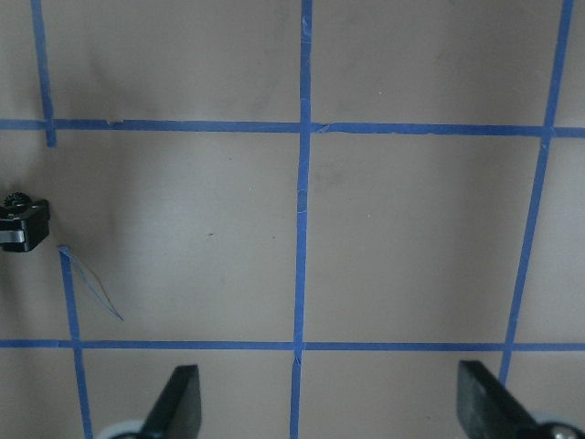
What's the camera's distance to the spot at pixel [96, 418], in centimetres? 50.0cm.
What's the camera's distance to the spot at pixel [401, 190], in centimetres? 43.2cm.
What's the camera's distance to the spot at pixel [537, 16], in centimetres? 38.9cm.
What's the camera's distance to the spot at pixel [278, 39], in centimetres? 39.1cm.
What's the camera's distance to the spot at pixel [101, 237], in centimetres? 43.9cm.
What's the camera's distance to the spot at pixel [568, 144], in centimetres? 42.2cm.
